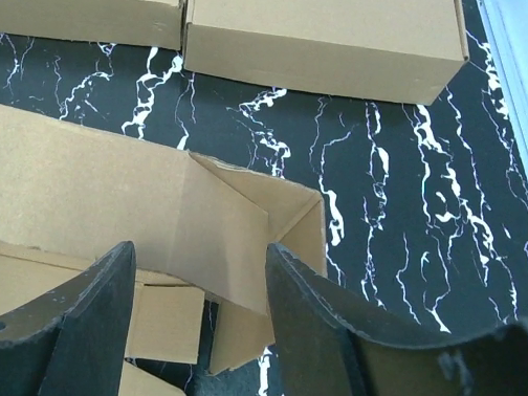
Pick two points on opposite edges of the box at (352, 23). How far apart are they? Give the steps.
Actual size ≈ 26.3 cm
Edge pixels: (187, 23), (463, 23)
Apparent size = 463 - 187 = 276 px
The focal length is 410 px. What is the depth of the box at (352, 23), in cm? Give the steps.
Distance from the camera = focal length * actual size / apparent size = 410 * 26.3 / 276 = 39.1 cm
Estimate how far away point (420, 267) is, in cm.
36.7
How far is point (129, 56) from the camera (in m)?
0.413
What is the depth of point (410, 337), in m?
0.066
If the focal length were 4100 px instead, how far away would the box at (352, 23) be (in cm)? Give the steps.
Distance from the camera = focal length * actual size / apparent size = 4100 * 26.3 / 276 = 390.7 cm
